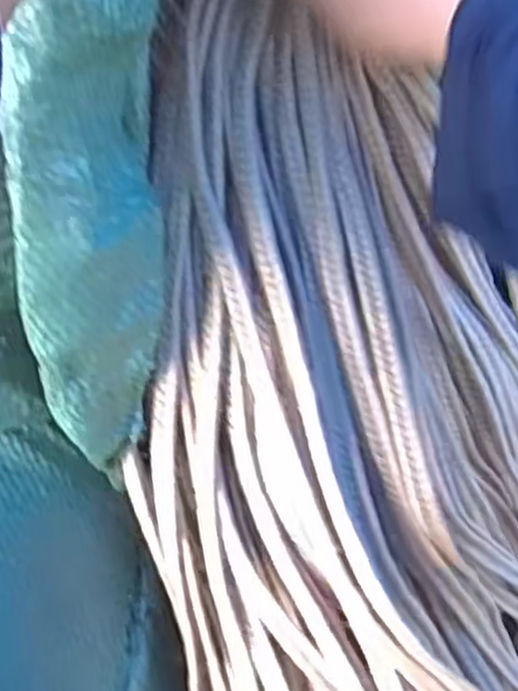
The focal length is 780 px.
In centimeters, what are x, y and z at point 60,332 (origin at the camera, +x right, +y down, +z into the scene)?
(-6.9, -0.4, 30.0)

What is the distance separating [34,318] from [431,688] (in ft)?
0.755

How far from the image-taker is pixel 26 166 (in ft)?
0.859

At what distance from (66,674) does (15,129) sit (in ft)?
0.747

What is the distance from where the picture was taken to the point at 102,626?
1.210 feet

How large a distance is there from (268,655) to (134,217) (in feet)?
0.657

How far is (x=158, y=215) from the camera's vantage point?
0.309 m

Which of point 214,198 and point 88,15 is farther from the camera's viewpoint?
point 214,198

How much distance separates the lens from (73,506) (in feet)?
1.228

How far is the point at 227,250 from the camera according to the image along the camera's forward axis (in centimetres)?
33.2

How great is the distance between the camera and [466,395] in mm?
388

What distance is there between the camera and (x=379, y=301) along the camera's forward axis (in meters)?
0.337

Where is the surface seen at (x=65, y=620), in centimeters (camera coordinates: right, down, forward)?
(-8.3, 12.3, 35.6)

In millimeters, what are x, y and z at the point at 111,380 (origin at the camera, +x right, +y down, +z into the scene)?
(-57, 16, 330)

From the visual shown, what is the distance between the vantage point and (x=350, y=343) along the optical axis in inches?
13.34

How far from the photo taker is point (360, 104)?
34.6 cm

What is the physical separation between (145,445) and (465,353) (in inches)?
6.23

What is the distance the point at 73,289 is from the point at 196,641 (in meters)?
0.180
